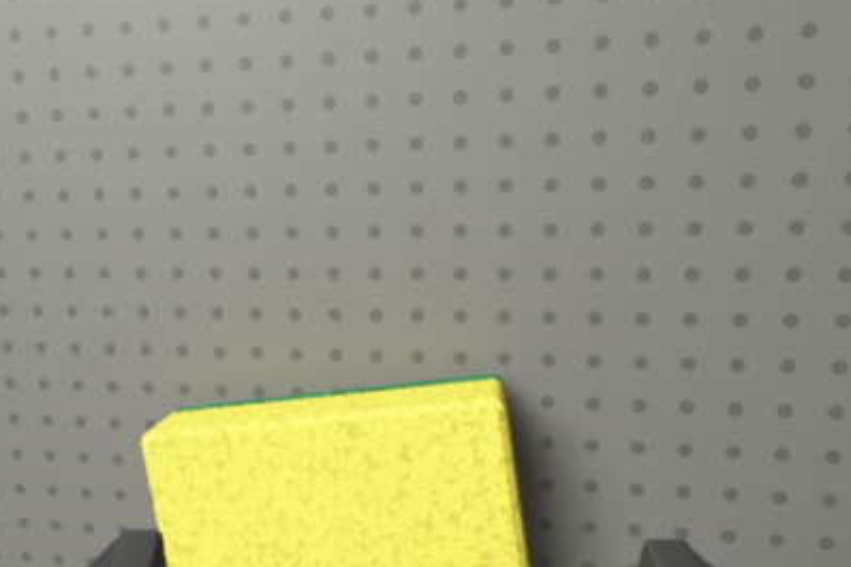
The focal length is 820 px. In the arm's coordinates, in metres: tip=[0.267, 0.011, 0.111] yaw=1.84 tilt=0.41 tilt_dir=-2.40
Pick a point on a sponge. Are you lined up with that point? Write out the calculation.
Sponge: at (345, 516)
Where the gripper would land: (451, 363)
Offset right in the picture ≈ -0.028 m
Offset up in the picture ≈ -0.041 m
Picture right, in the arm's axes = (cos(yaw), sin(yaw)) = (cos(1.84), sin(1.84)) = (-0.266, 0.964)
Picture up, in the arm's axes = (-sin(yaw), cos(yaw)) = (-0.964, -0.266)
Move = offset right × picture right + offset up × picture up = -0.028 × (-0.266, 0.964) + (-0.041) × (-0.964, -0.266) = (0.047, -0.016) m
New position = tip + move = (0.267, 0.011) + (0.047, -0.016) = (0.314, -0.005) m
Length of the move = √(0.047² + (-0.016)²) = 0.050 m
Lined up (within 0.02 m)? 0.050 ≥ 0.02, so no
